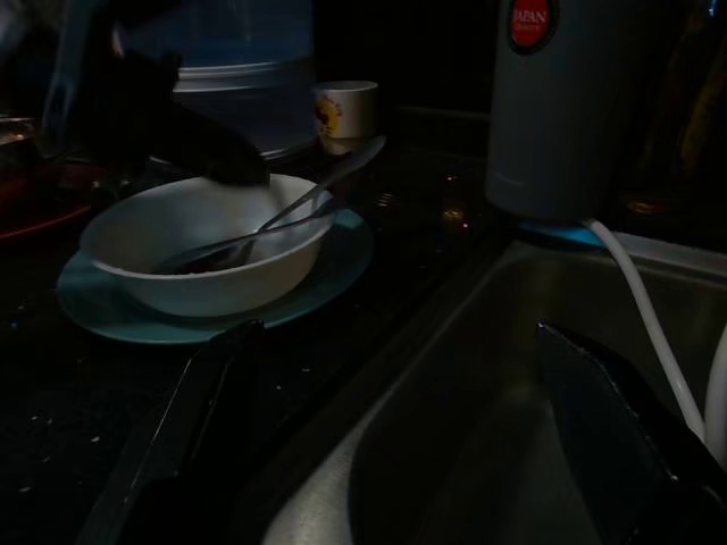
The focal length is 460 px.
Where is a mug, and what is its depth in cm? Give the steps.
Location: (343, 114)
Endpoints: (317, 119), (377, 115)
Apparent span = sqrt((377 - 317)^2 + (119 - 115)^2) = 60 px
True span: about 7.6 cm
Depth = focal length * true span / apparent span = 460 * 7.6 / 60 = 58.3 cm
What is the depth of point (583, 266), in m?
0.407
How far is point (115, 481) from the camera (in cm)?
6.3
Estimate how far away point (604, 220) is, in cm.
41.5
